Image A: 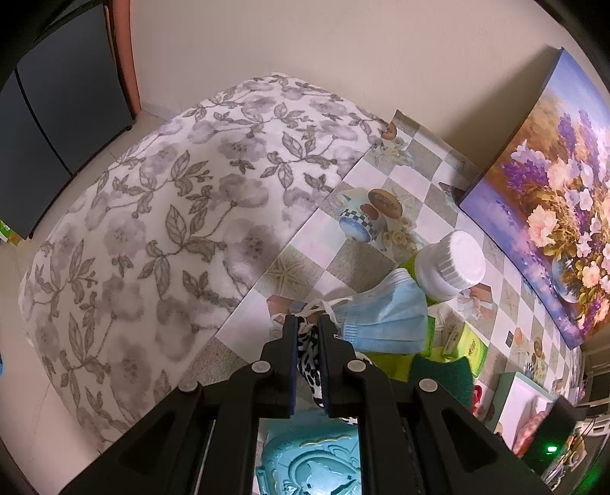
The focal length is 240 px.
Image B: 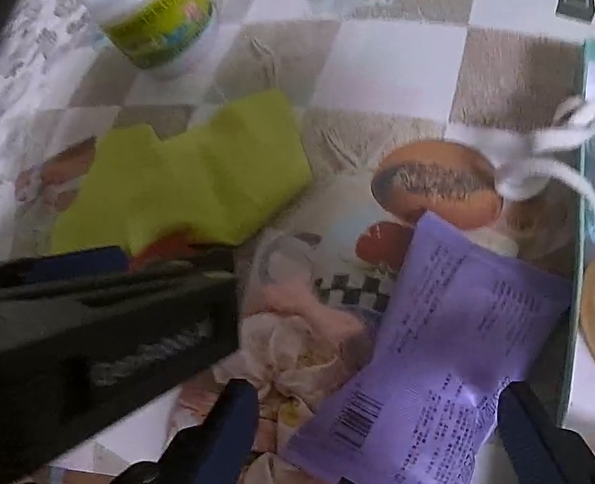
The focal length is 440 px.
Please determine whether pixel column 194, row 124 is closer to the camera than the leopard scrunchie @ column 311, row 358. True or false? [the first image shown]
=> False.
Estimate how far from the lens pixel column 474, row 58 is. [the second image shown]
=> 18.0 cm.
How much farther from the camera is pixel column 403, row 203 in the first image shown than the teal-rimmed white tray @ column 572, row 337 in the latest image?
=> 20.0 cm.
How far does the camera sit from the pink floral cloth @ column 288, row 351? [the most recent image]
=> 15.2 cm.
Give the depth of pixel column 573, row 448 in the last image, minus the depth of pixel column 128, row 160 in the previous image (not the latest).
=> -19.7 cm.
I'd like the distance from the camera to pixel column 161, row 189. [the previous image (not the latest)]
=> 25.5 cm.
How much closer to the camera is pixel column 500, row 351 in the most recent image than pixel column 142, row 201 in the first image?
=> 11.8 cm.
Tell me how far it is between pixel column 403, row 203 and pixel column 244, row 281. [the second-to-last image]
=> 24.1 cm.
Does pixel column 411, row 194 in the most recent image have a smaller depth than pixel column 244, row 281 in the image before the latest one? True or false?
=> True.
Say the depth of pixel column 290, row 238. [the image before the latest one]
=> 25.8 cm.
